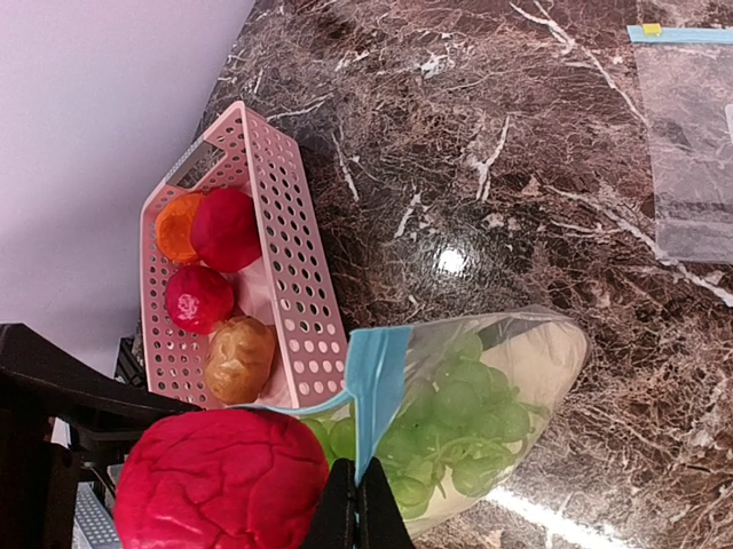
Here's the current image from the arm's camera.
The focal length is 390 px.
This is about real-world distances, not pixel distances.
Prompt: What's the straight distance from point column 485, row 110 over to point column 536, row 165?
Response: 2.5 in

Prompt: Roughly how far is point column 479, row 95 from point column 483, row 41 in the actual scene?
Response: 2.3 in

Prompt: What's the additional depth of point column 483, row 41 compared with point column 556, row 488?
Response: 3.1 in

